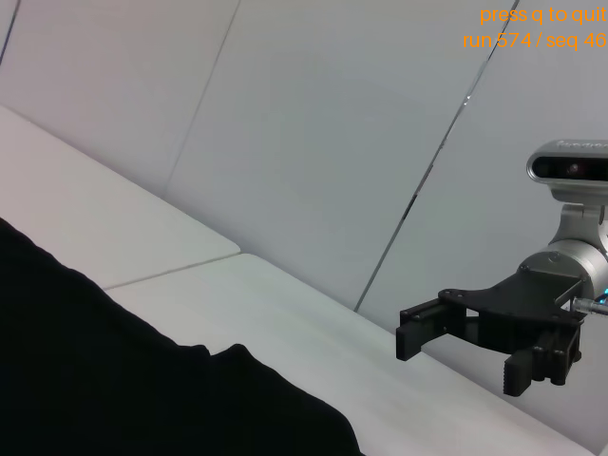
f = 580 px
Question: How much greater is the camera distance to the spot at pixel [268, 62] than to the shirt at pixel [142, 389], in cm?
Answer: Around 41.4 cm, I think.

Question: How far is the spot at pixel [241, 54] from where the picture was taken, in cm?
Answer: Roughly 88.8 cm from the viewpoint.

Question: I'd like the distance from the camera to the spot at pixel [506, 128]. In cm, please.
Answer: Depth: 77.9 cm.

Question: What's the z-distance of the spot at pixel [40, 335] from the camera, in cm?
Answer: About 47.4 cm from the camera.

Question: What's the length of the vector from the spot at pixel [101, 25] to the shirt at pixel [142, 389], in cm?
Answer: ~70.9 cm

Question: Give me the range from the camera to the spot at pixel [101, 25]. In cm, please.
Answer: 95.9 cm or so.

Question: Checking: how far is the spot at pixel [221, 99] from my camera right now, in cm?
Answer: 90.7 cm or so.

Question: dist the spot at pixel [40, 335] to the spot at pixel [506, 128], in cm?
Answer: About 61.7 cm.

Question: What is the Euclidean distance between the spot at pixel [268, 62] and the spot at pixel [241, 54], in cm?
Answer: About 4.6 cm, straight-line.

